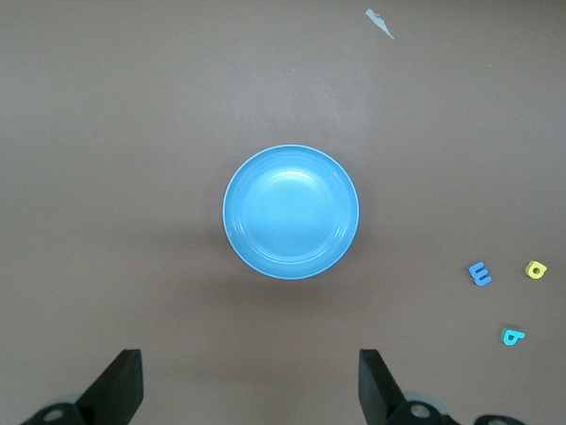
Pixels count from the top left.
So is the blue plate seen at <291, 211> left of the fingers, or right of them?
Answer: right
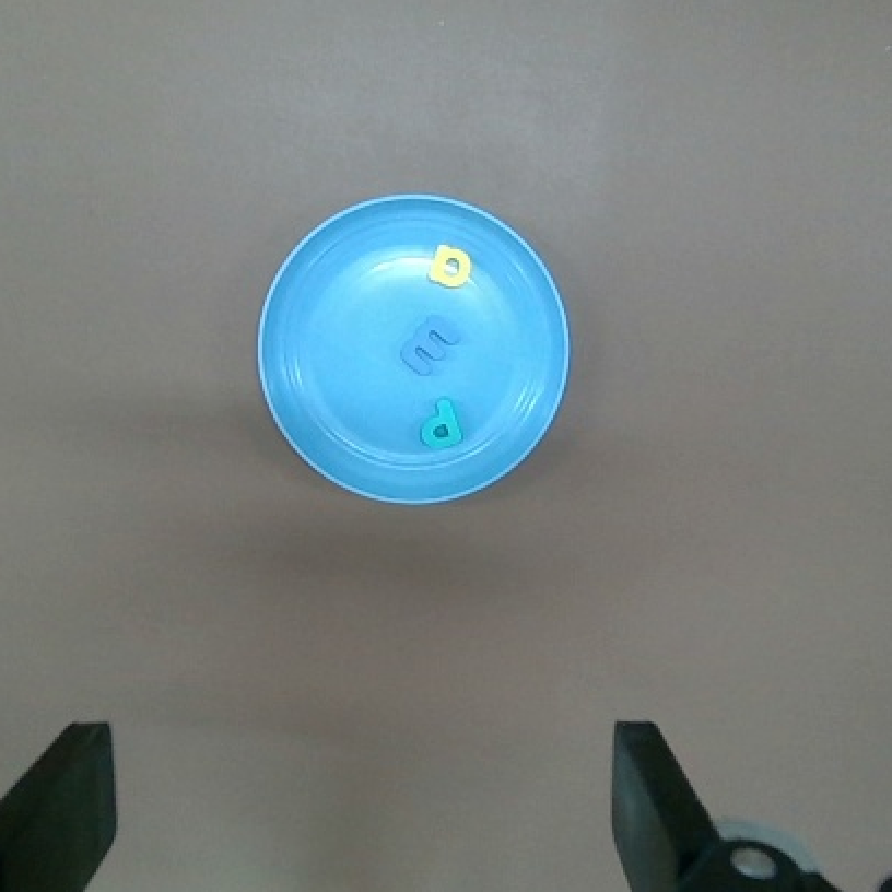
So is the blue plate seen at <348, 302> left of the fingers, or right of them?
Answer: left
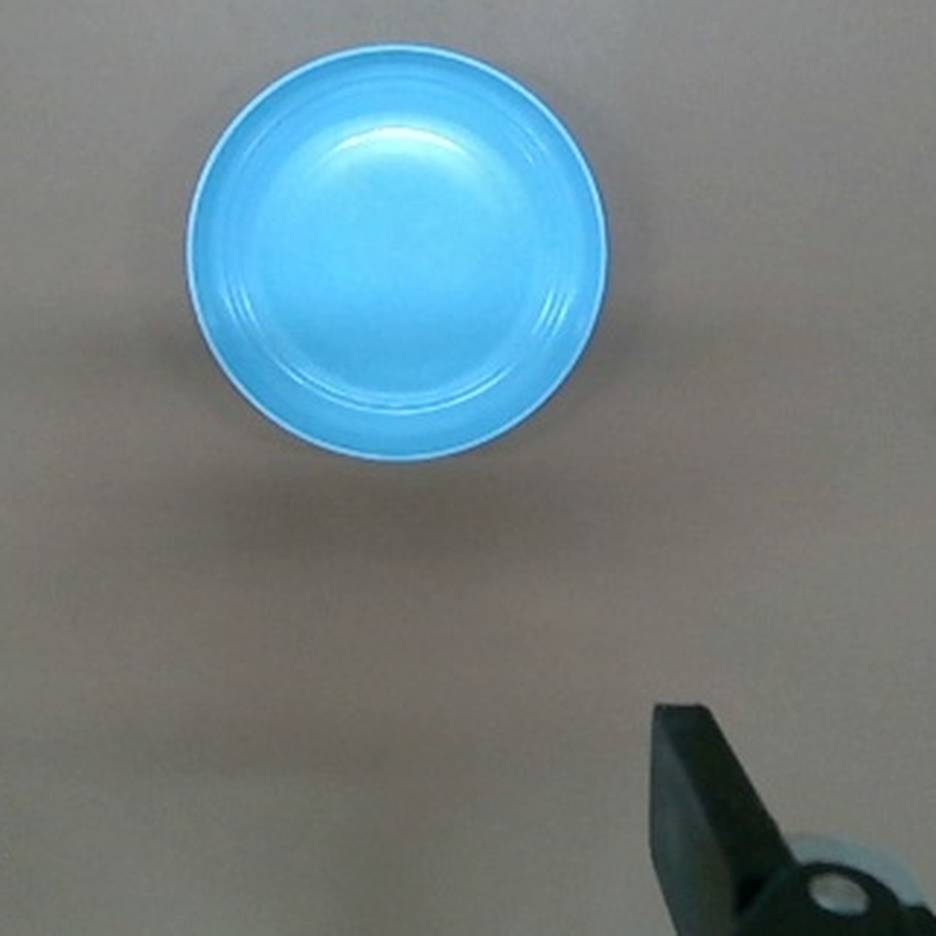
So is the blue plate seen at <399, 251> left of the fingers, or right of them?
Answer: right
